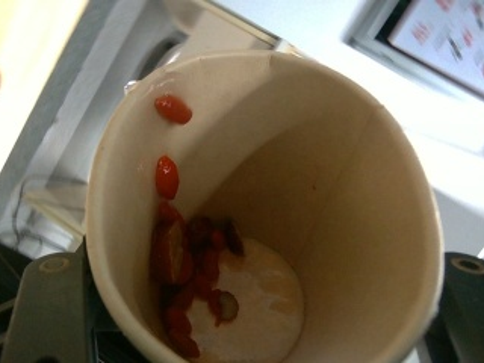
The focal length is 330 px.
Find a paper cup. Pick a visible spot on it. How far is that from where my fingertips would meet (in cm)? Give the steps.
Where the fingertips would meet: pixel (238, 200), depth ≈ 11.2 cm
Paper cup: pixel (289, 150), depth ≈ 11.9 cm
Ahead = object depth - fingertip depth = 11.9 - 11.2 = 0.7 cm
Right of the fingertips ≈ 1.9 cm
Down from the fingertips ≈ -1.8 cm
Total distance = √(ahead² + right² + down²) = √(0.7² + 1.9² + (-1.8)²) = 2.7 cm
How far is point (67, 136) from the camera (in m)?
1.590
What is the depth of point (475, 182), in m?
1.389
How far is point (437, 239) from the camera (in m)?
0.066
